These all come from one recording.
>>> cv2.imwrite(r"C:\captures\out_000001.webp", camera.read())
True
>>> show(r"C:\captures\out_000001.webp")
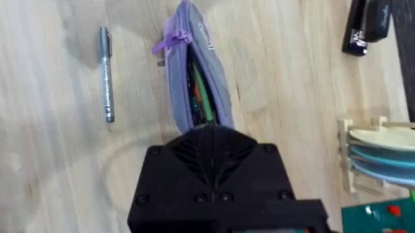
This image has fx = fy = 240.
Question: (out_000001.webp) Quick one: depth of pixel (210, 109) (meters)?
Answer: Approx. 0.336 m

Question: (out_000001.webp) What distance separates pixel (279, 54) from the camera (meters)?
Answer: Approx. 0.404 m

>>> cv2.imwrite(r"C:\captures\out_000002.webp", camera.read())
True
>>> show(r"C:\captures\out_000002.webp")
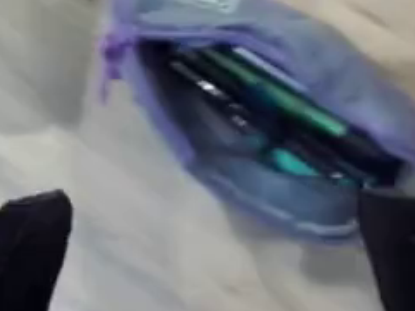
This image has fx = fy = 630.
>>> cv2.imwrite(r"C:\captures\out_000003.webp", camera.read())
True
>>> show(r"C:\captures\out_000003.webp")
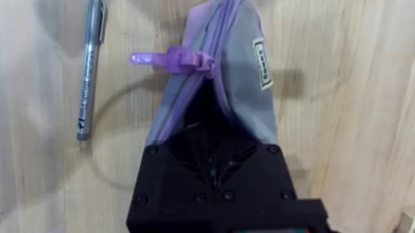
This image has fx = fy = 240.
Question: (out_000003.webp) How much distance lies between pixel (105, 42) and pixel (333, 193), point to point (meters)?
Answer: Approx. 0.302 m

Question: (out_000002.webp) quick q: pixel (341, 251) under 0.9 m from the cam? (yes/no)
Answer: Yes

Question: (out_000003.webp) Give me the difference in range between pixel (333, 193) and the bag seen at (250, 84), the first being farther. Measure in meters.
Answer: Approx. 0.100 m

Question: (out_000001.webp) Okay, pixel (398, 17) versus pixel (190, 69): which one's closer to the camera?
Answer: Pixel (190, 69)

